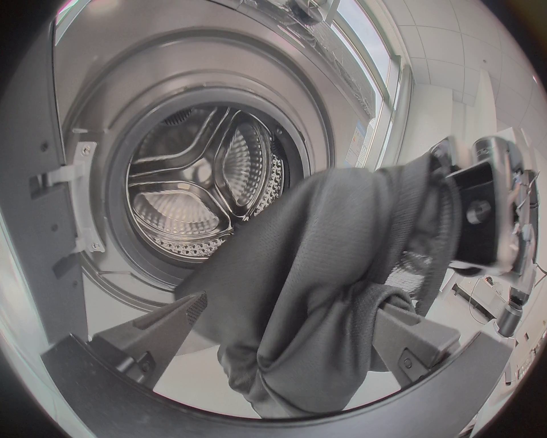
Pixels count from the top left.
1. What is the depth value of pixel (222, 152)? Give it in inches. Reply in plain English.
The depth is 16 inches.
2. How far are pixel (222, 152) and pixel (339, 129) from each other? Give it in inches. Reply in plain English.
They're about 13 inches apart.
3. distance camera pixel (241, 103)
Give it in inches. Reply in plain English.
About 6 inches from the camera.
4. For this image, determine the depth of pixel (334, 93). Give it in inches. Reply in plain English.
Estimated at 8 inches.
5. Checking: how far is pixel (339, 129) from my camera right now? Give it in inches. Reply in plain English.
Looks like 10 inches.
